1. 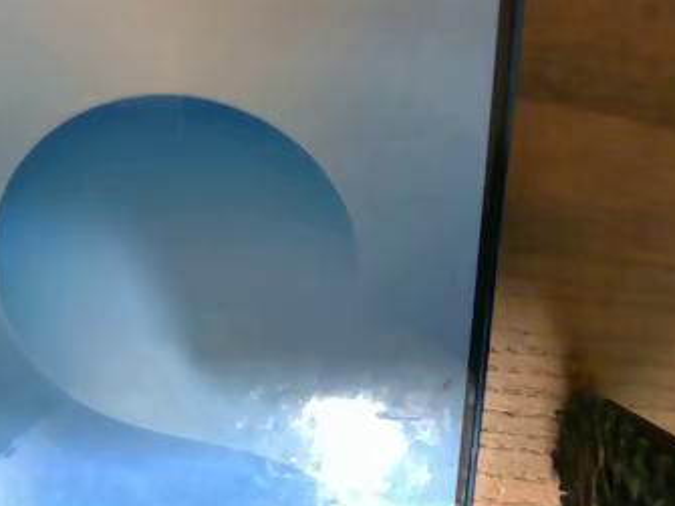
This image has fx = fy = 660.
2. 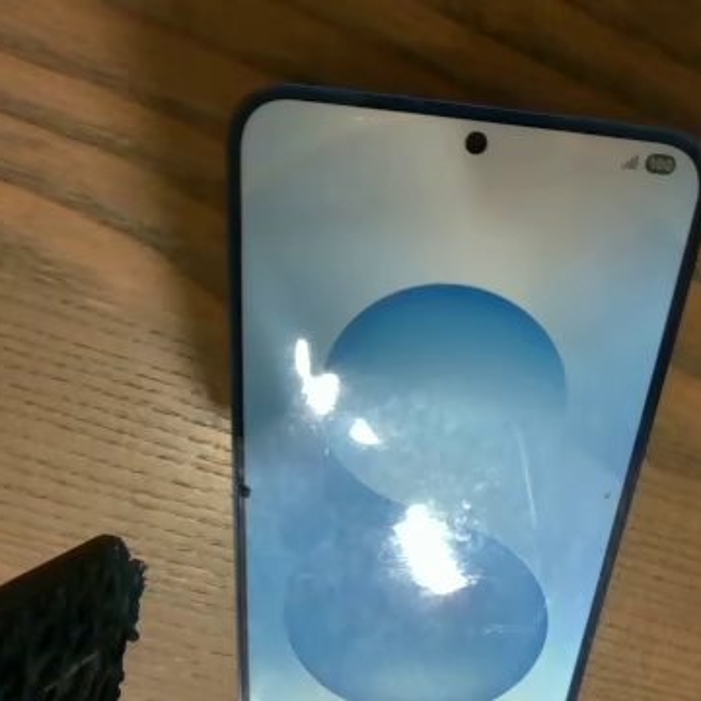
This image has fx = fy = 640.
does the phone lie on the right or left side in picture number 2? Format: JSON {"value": "right"}
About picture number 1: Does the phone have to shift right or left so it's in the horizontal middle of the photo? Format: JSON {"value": "right"}
